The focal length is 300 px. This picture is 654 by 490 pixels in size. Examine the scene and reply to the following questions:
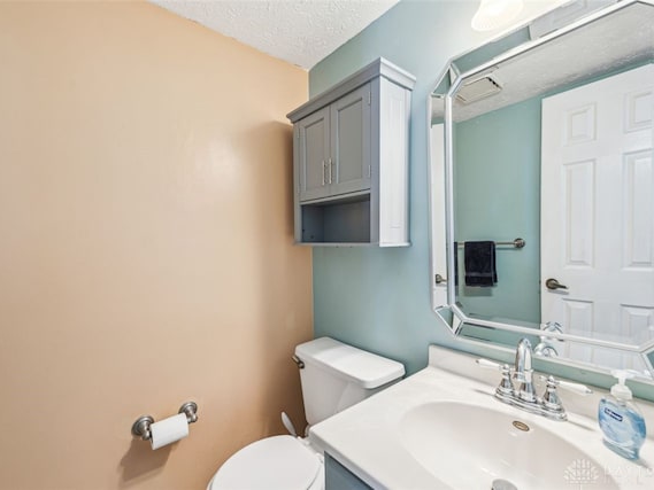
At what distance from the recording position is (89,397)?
1031mm

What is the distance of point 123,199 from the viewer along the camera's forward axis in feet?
3.57

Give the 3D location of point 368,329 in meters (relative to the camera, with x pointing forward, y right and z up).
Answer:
(1.34, 0.18, -0.38)

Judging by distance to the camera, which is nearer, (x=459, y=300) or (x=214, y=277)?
(x=459, y=300)

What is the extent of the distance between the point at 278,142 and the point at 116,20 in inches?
28.9

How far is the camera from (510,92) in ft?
2.97

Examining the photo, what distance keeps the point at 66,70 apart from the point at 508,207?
1498mm

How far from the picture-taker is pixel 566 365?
2.70 feet

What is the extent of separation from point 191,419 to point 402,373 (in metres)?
0.86

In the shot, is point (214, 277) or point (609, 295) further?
point (214, 277)

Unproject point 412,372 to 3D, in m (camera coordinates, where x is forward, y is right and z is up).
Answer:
(1.18, 0.33, -0.50)

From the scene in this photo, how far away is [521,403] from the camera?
802 mm

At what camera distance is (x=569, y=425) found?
73 cm

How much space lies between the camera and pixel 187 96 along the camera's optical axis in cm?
122

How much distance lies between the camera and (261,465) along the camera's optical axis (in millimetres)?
1084

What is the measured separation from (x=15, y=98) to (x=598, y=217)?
66.6 inches

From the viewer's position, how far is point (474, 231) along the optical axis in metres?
0.99

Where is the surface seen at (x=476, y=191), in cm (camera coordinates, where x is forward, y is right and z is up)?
(98, 49, 18)

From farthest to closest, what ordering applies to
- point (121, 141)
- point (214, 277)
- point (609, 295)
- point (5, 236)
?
point (214, 277) > point (121, 141) > point (5, 236) > point (609, 295)

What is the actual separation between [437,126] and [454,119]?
0.06 metres

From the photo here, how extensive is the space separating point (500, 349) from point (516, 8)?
3.25 feet

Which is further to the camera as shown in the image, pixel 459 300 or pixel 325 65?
pixel 325 65

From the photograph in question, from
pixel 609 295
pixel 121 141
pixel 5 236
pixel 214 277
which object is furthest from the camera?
pixel 214 277
